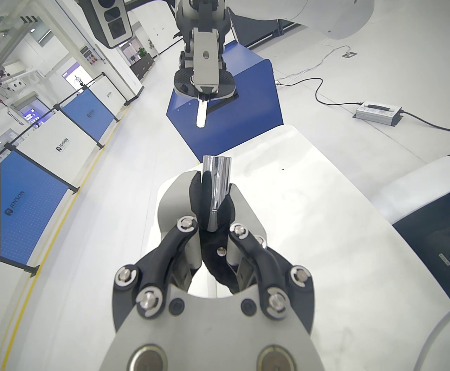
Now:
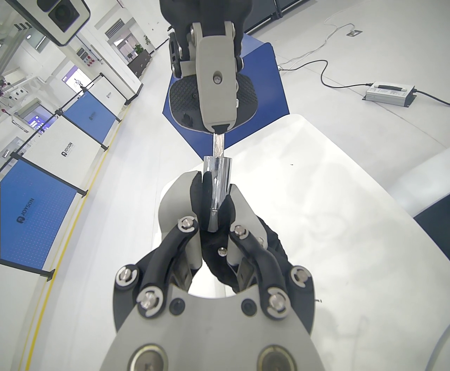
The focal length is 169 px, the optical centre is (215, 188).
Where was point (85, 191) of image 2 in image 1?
[77, 188]
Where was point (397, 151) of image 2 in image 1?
[381, 166]
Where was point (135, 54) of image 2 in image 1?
[138, 57]
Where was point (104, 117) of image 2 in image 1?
[102, 116]
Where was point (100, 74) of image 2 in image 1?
[102, 73]
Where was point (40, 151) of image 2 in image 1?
[34, 145]
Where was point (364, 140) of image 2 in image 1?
[352, 154]
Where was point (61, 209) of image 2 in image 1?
[50, 204]
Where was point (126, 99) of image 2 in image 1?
[126, 99]
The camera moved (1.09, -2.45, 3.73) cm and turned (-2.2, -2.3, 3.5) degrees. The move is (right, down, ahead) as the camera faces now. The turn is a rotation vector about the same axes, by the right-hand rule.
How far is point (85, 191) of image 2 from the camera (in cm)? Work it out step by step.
Same point in image 1: (77, 188)
Lens distortion: too large to triangulate
Depth by eye ≈ 305.5 cm
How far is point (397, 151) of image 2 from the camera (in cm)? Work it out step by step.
Same point in image 1: (381, 166)
Lens distortion: too large to triangulate
Depth by eye ≈ 87.8 cm
